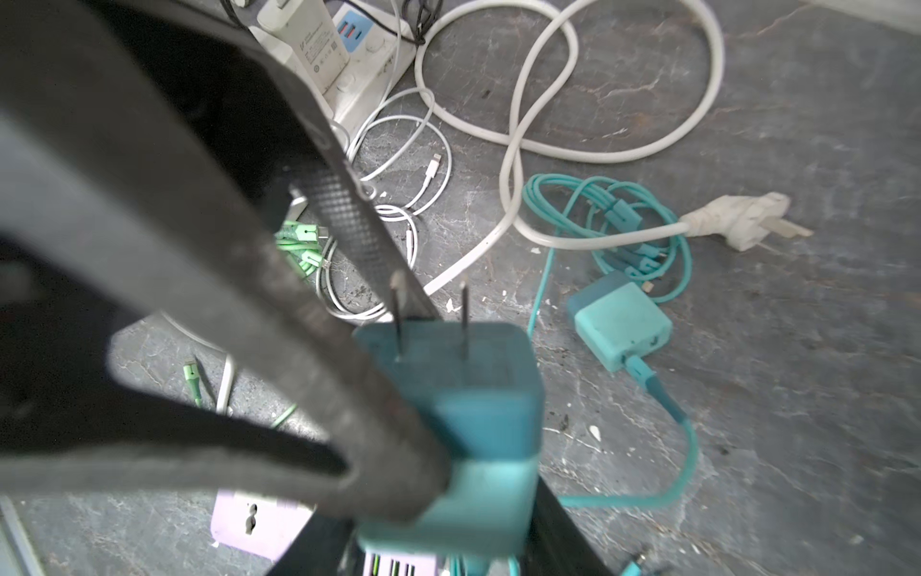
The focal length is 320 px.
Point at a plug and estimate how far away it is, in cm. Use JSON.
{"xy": [743, 219], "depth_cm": 19.5}
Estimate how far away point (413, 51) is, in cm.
30.8
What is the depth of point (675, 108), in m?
0.24
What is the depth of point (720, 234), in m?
0.22
